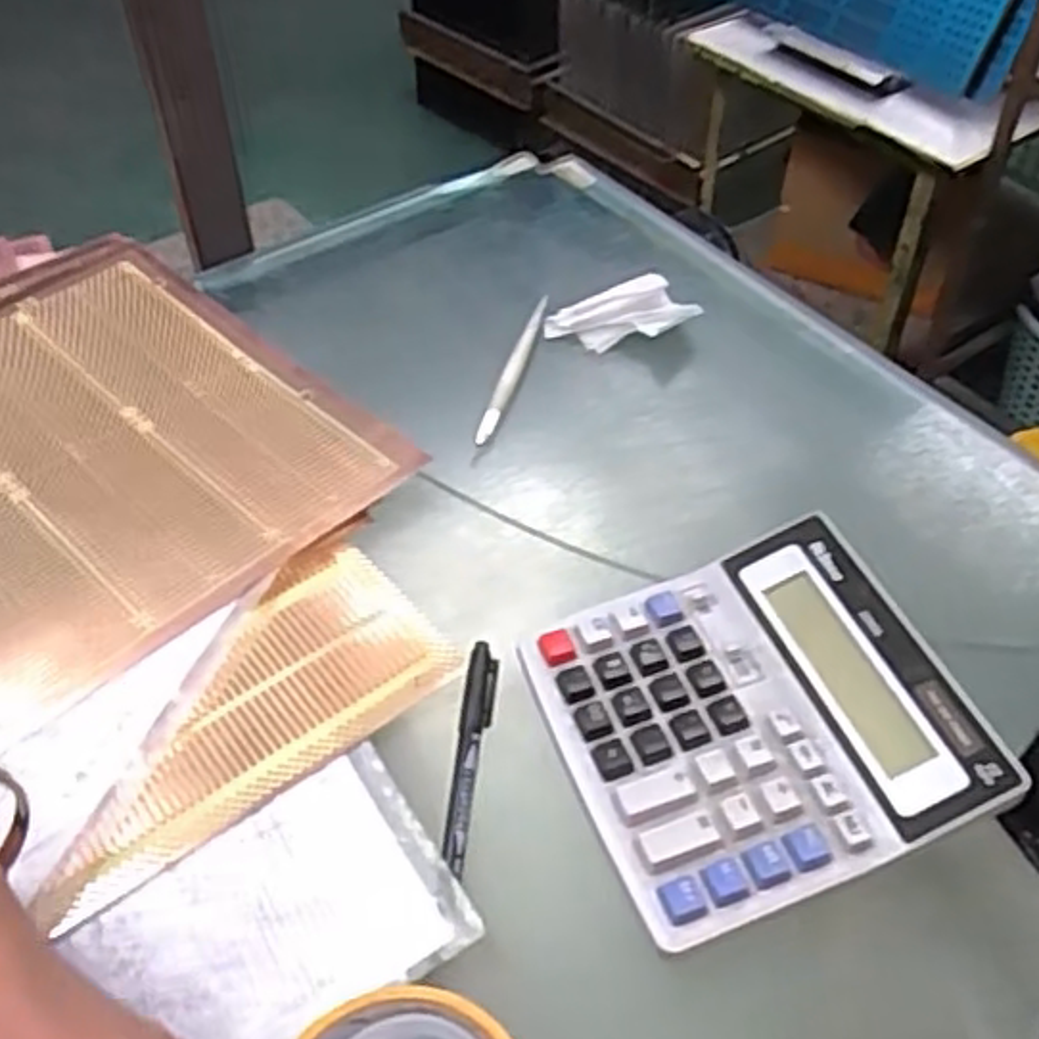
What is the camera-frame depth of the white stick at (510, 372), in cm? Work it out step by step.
Edges: (546, 296), (477, 450)
True size across the line of sight ≈ 10.2 cm
Apparent size = √((546 − 477)² + (450 − 296)²) = 169 px
Focal length ≈ 1110 px
Distance from the camera = focal length × true size ÷ apparent size = 1110 × 10.2 ÷ 169 = 67.0 cm
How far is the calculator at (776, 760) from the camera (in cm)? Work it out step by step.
Edges: (588, 812), (936, 653)
True size across the line of sight ≈ 16.5 cm
Apparent size = √((936 − 588)² + (812 − 653)²) = 383 px
Distance from the camera = focal length × true size ÷ apparent size = 1110 × 16.5 ÷ 383 = 47.8 cm
